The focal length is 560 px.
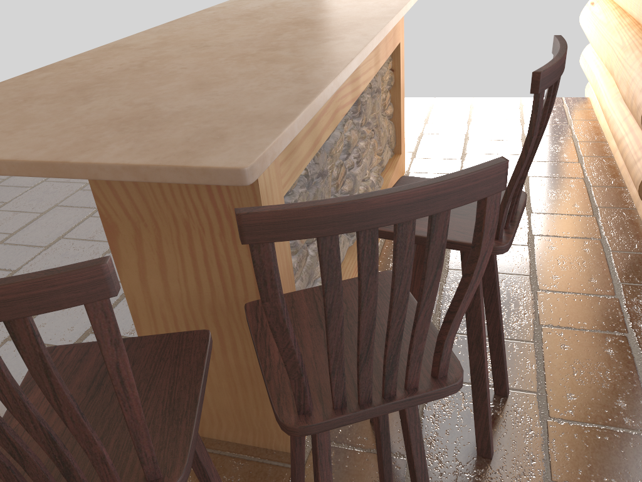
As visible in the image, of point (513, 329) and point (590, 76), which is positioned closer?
point (513, 329)

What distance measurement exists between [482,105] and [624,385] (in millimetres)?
3624

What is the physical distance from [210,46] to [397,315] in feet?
5.31

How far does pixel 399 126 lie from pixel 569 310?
5.63ft

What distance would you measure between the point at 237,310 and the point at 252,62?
2.67ft

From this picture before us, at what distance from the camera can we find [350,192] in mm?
2683

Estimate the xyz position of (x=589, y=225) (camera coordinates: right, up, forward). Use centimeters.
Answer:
(154, 9, 320)

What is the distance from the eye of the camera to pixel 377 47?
9.18 feet

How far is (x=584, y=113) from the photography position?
190 inches

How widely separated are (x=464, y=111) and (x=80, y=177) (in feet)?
14.8

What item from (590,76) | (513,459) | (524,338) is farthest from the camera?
(590,76)

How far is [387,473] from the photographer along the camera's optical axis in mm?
1731

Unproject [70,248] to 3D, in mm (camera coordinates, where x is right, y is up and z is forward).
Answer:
(-1566, -49, 3477)

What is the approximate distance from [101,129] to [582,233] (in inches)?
106

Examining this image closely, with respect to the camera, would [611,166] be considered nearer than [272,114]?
No

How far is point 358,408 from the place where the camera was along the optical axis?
3.41 feet

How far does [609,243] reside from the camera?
9.89 feet

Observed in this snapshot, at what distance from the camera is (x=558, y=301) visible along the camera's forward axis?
2.62 metres

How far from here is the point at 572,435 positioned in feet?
6.44

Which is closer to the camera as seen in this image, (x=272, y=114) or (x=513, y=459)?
(x=272, y=114)

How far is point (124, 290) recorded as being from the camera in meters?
1.81

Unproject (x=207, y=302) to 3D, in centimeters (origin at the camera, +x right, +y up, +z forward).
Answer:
(-35, -19, 173)

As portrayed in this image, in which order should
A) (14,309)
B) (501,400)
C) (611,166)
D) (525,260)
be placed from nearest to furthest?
(14,309) → (501,400) → (525,260) → (611,166)
